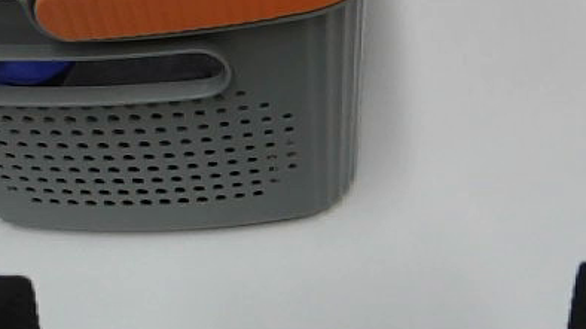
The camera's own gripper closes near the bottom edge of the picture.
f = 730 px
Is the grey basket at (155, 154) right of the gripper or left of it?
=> Left.
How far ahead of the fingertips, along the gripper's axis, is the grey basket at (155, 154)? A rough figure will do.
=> 242 mm.
